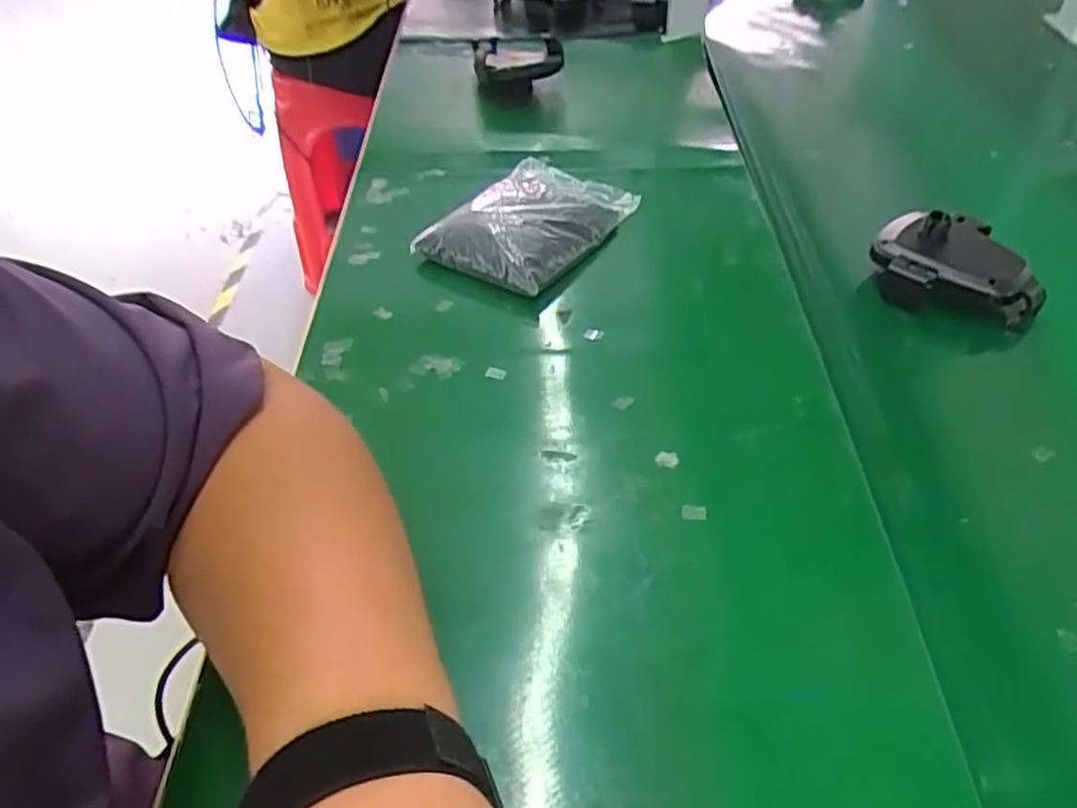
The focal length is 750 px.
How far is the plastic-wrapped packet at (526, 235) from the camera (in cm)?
56.9
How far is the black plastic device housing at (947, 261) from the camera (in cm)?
53.3
